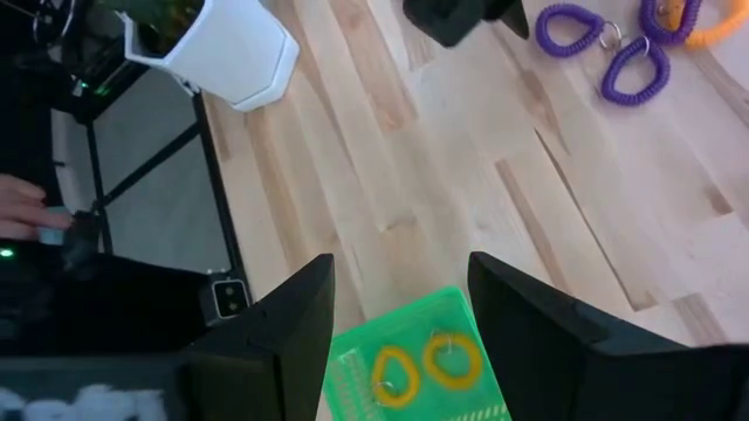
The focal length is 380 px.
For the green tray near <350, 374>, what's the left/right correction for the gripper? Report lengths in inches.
left 1.3

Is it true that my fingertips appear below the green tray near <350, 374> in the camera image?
no

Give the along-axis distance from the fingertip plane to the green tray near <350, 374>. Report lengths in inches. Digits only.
7.7

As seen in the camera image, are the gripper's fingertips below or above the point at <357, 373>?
above

